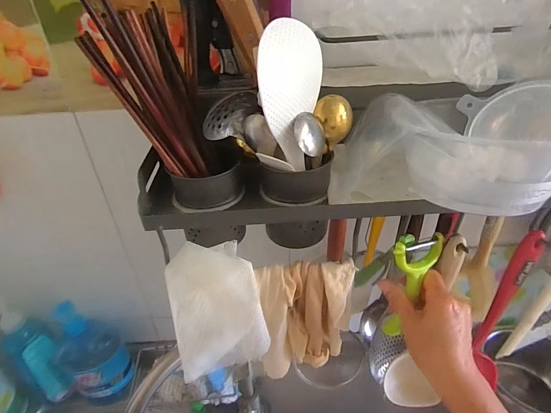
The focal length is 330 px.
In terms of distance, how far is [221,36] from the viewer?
40.8cm

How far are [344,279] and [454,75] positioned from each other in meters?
0.23

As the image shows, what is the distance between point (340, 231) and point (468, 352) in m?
0.21

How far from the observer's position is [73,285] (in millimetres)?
588

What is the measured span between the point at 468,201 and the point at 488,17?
0.18 meters

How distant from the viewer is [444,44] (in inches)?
12.86

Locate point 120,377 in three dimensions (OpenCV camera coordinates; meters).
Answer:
(-0.308, 0.340, 0.644)

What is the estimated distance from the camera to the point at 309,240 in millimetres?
392

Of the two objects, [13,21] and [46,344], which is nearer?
[13,21]

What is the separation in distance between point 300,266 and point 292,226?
0.04 m

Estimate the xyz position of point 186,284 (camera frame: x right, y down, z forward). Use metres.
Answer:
(-0.096, 0.083, 0.352)

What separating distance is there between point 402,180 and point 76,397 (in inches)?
28.84

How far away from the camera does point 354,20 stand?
356 mm

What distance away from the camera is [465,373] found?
1.059ft

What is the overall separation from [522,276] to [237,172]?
34.3 cm

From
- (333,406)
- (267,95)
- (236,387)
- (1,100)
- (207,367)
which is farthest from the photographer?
(333,406)

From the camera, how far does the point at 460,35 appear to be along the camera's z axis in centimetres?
32.8

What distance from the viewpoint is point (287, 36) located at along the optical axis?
0.28m

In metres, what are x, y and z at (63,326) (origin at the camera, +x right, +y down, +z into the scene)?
(-0.383, 0.216, 0.582)

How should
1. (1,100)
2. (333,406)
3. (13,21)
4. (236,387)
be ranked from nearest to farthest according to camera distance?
1. (13,21)
2. (1,100)
3. (236,387)
4. (333,406)

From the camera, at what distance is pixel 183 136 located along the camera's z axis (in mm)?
334

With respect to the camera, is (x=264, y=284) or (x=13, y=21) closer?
(x=264, y=284)

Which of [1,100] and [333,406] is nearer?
[1,100]
